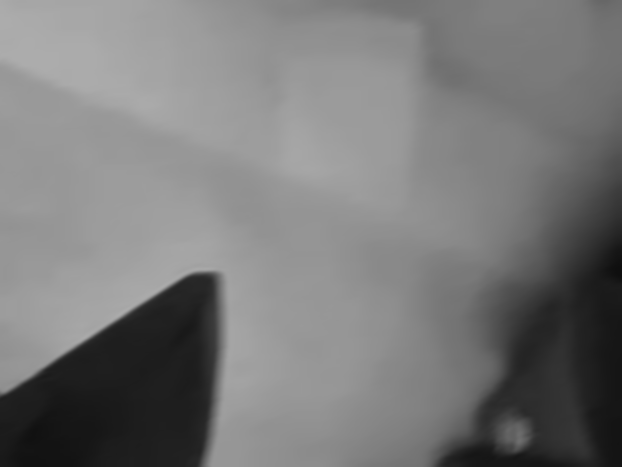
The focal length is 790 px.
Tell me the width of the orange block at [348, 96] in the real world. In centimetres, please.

3

